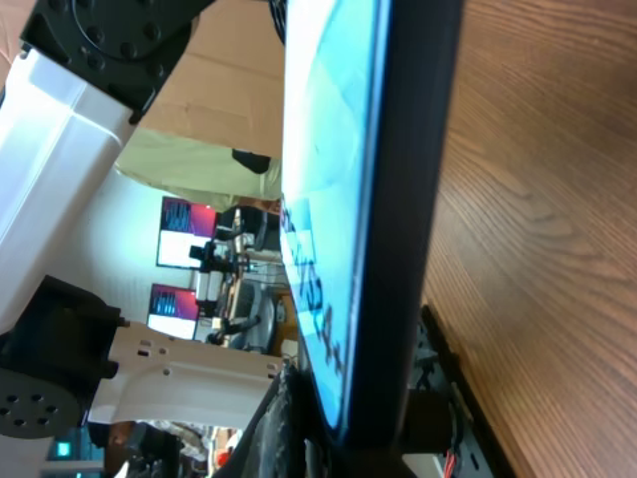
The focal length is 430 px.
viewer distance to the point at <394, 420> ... 2.4 in
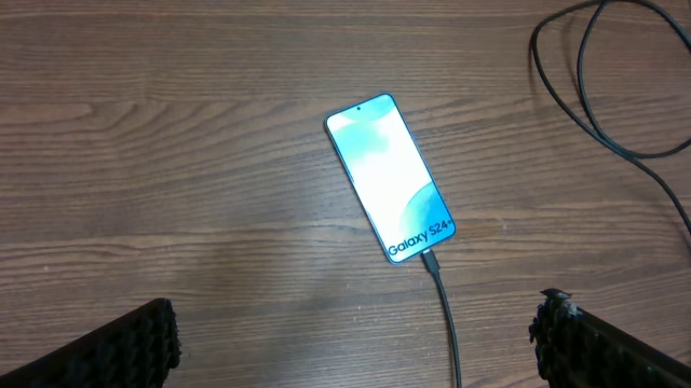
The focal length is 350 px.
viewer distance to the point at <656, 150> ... 15.8 in
